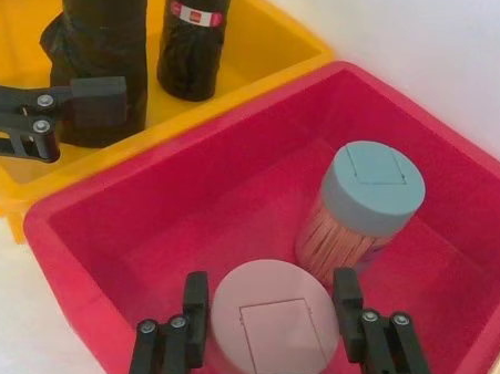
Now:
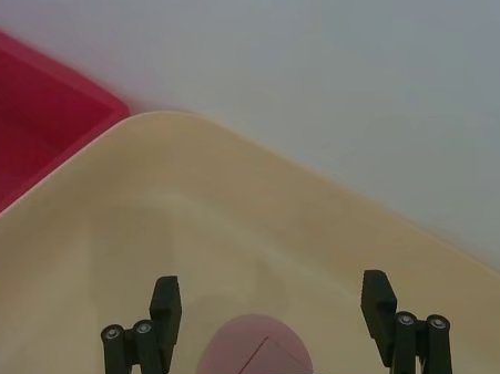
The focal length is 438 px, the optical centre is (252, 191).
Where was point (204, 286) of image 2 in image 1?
out of view
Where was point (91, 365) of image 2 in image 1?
out of view
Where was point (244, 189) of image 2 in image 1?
out of view
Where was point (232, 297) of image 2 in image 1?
out of view
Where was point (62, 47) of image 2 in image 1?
[483, 138]
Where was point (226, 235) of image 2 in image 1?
out of view
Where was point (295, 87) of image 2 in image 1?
out of view
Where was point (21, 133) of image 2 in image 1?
hidden
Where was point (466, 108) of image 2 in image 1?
out of view
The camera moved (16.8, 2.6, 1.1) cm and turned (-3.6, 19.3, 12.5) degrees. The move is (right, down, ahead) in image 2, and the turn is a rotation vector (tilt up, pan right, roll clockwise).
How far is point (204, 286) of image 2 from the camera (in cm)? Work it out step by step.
Same point in image 1: out of view, so can't triangulate
Depth ≈ 28.7 cm
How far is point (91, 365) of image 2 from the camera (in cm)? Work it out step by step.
Same point in image 1: out of view, so can't triangulate
Depth ≈ 24.0 cm
